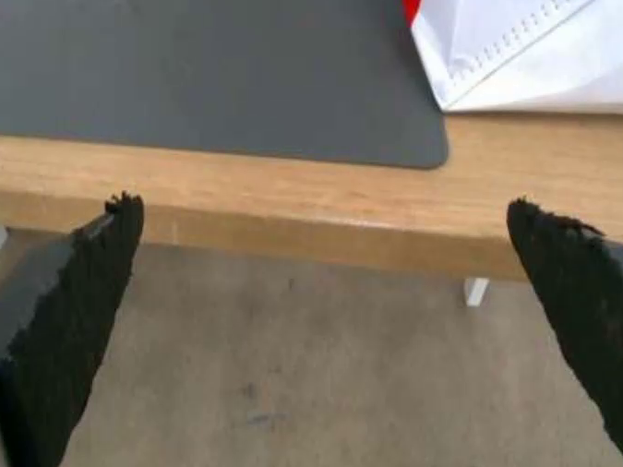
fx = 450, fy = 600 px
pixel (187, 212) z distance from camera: 231 millimeters
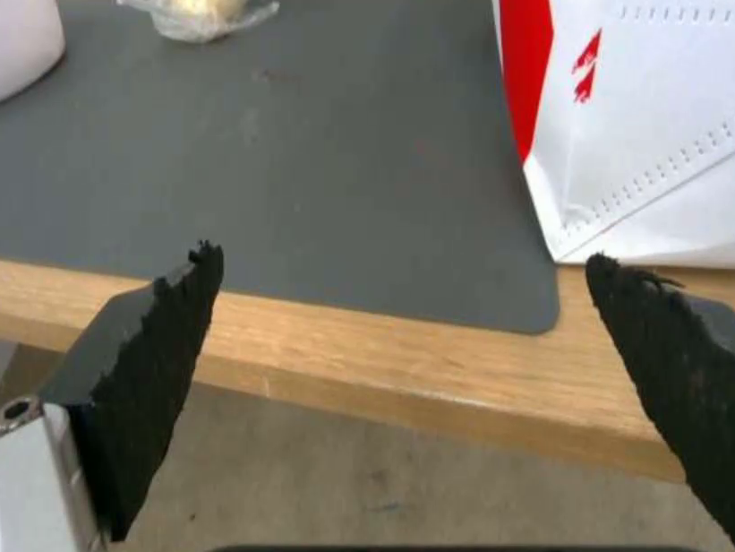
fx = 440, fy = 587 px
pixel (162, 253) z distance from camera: 280 millimeters
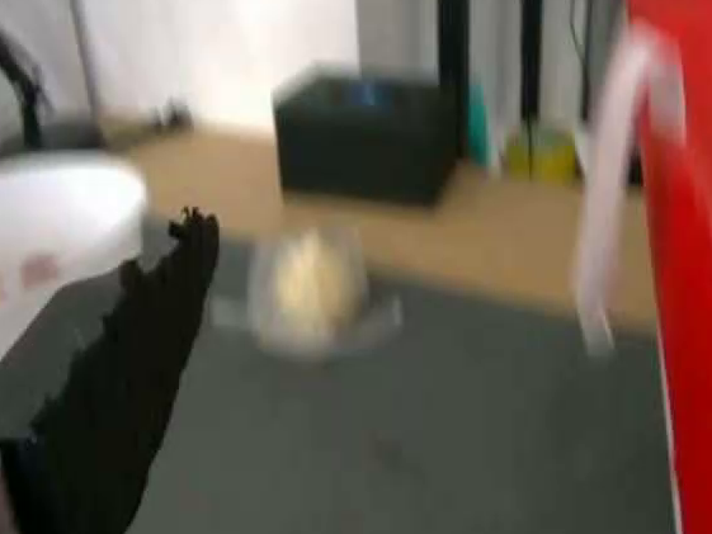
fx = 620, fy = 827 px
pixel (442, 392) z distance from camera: 507 millimeters
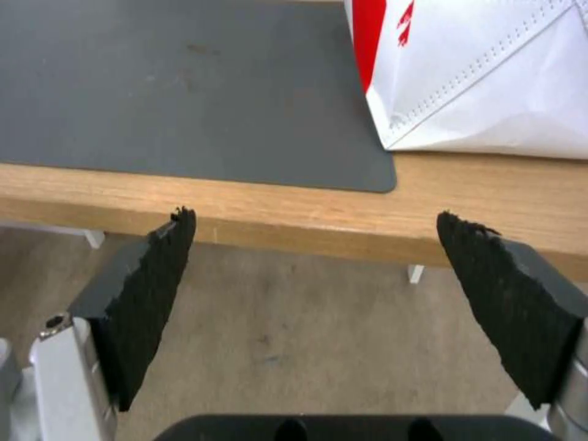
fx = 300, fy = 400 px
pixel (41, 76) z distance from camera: 342 millimeters
